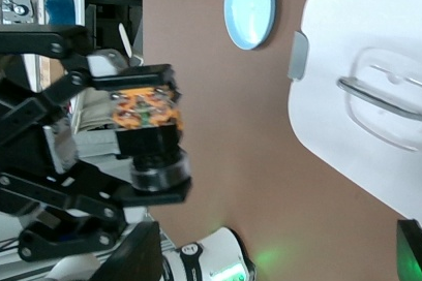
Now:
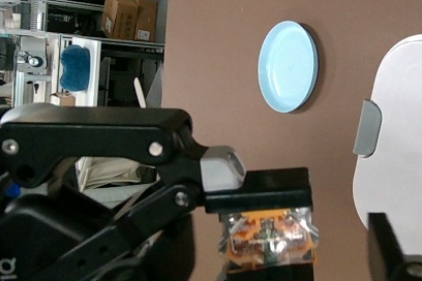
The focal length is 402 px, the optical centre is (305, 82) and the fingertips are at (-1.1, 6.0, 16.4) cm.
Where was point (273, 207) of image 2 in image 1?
[139, 86]
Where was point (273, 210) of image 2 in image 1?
[140, 88]
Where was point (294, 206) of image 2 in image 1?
[153, 85]
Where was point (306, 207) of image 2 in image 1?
[161, 85]
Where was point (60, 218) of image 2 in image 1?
[0, 96]
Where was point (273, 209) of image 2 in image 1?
[140, 87]
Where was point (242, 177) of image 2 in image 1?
[121, 68]
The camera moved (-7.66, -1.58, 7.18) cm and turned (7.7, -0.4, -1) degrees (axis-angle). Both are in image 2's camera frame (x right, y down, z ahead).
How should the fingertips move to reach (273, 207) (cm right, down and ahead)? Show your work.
In image 1: (139, 86)
Lens distortion: small
With the camera's turn undone = (139, 86) rotated by (-7.7, 0.4, 1) degrees = (140, 137)
Shift in x = 140 − 273 = -133 px
Pixels from centre = 140 − 305 = -165 px
Depth = (focal length × move right − pixels from centre × move ahead) / shift = (402 × (-7.66) − (-165) × 7.18) / (-133) = (-3079.32 − (-1184.7)) / (-133) = -1894.62 / (-133) = 14.2 cm
Right of the camera = (x − centre x) × depth / focal length = (273 − 305) × 14.2 / 402 = -1.1 cm
Down from the camera = (y − centre y) × depth / focal length = (207 − 82) × 14.2 / 402 = 4.4 cm
From the fingertips = (right, down, depth) − fingertips = (-1.1, 4.4, 14.2) − (-1.1, 6.0, 16.4) = (0.0, -1.6, -2.2) cm
If I closed now, would that point be between the fingertips? maybe
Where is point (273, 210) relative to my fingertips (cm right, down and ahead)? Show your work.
In image 1: (140, 88)
Lens distortion: small
With the camera's turn undone = (140, 88) rotated by (-7.7, 0.4, 1) degrees = (141, 139)
Shift in x = 141 − 273 = -132 px
Pixels from centre = 141 − 305 = -164 px
Depth = (focal length × move right − pixels from centre × move ahead) / shift = (402 × (-7.66) − (-164) × 7.18) / (-132) = (-3079.32 − (-1177.52)) / (-132) = -1901.8 / (-132) = 14.4 cm
Right of the camera = (x − centre x) × depth / focal length = (273 − 305) × 14.4 / 402 = -1.1 cm
Down from the camera = (y − centre y) × depth / focal length = (210 − 82) × 14.4 / 402 = 4.6 cm
From the fingertips = (right, down, depth) − fingertips = (-1.1, 4.6, 14.4) − (-1.1, 6.0, 16.4) = (0.0, -1.4, -2.0) cm
If I closed now, would that point be between the fingertips? maybe
